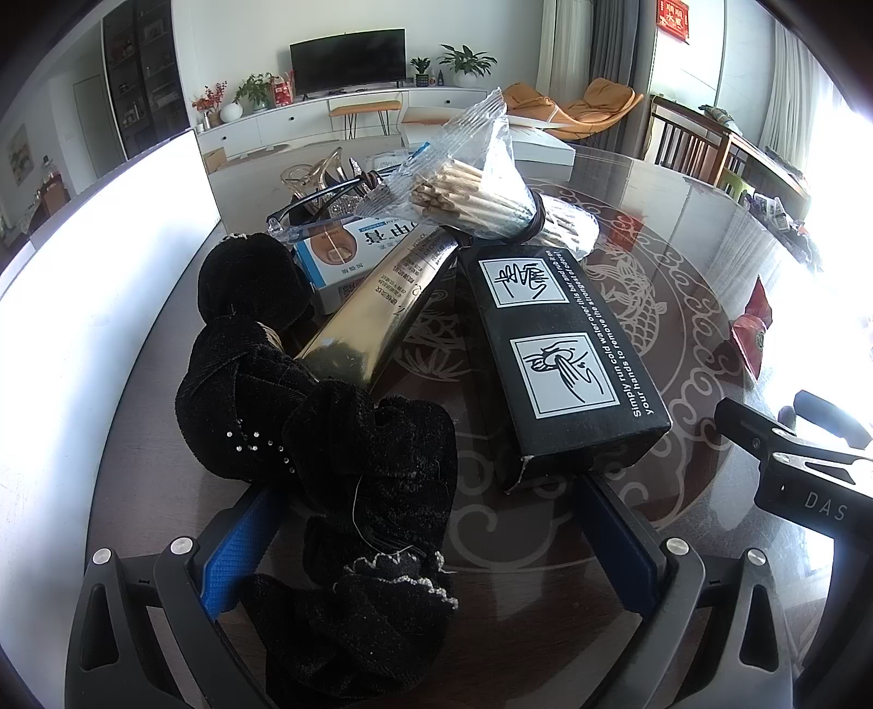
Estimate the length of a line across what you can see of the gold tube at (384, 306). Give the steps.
True size ≈ 2.8 cm
Opposite edges: (360, 284), (408, 327)
Size in pixels = √((408 - 360)² + (327 - 284)²) = 64 px
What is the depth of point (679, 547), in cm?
6.2
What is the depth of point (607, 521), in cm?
8.7
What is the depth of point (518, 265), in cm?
14.2
